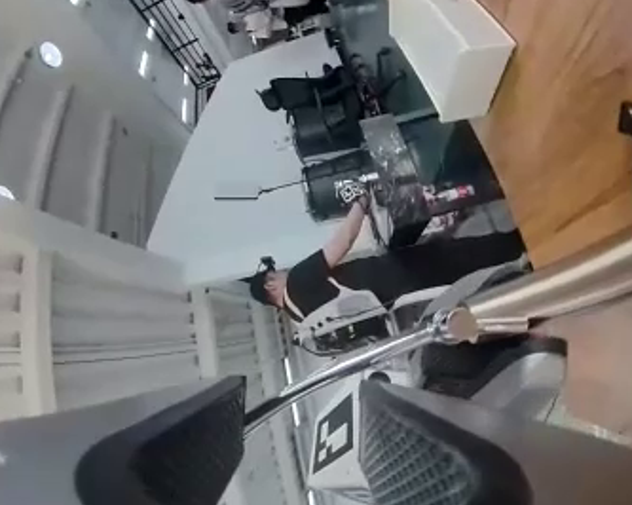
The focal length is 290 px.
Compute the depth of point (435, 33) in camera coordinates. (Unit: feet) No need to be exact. Approximately 1 ft.
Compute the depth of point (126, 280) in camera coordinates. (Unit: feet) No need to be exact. Approximately 7 ft.
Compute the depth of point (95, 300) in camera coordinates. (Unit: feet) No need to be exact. Approximately 6 ft.
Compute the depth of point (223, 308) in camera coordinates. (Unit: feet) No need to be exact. Approximately 13 ft.
